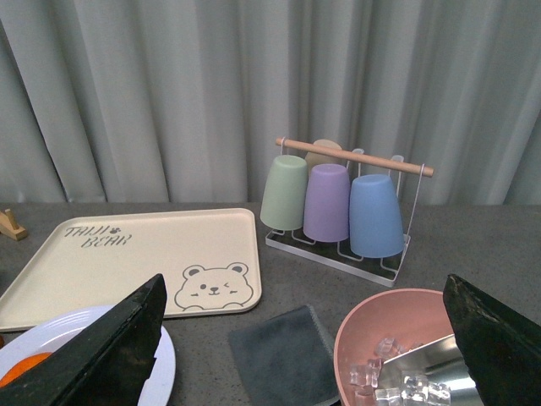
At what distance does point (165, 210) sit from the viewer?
2.367ft

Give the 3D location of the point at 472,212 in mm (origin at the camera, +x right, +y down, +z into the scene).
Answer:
(424, 12, 704)

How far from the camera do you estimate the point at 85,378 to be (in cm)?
6.5

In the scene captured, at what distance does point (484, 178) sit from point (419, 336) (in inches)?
19.76

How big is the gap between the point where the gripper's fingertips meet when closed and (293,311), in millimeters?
377

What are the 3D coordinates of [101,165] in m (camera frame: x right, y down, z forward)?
(-0.364, -0.090, 0.719)

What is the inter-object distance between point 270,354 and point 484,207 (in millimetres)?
586

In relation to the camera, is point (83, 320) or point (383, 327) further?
point (83, 320)

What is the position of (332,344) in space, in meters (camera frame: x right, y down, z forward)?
(0.075, 0.168, 0.410)

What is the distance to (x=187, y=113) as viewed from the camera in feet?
2.110

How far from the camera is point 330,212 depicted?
0.502m

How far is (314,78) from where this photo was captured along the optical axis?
2.170 ft

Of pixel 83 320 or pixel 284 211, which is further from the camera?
pixel 284 211

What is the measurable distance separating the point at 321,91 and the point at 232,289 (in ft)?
1.370

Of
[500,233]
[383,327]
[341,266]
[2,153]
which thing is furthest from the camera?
[2,153]

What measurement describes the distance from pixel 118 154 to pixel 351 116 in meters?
0.476

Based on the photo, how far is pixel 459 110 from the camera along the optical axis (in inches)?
25.16

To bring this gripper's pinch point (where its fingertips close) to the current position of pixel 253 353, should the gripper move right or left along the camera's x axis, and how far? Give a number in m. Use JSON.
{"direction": "left", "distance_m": 0.030}

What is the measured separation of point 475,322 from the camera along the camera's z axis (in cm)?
8.4

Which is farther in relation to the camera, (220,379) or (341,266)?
(341,266)

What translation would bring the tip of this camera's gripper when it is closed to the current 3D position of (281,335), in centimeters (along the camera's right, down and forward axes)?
(0.6, 14.0, 32.7)

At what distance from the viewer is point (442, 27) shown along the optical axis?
0.600 metres

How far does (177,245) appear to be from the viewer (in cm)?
61.2

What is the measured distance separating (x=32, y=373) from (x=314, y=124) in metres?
0.686

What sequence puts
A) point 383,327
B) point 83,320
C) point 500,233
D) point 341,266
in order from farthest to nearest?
point 500,233, point 341,266, point 83,320, point 383,327

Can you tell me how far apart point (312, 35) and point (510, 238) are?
52.8cm

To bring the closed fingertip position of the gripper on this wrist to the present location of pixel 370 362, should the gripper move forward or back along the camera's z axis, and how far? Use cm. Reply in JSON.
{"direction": "forward", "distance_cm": 25.3}
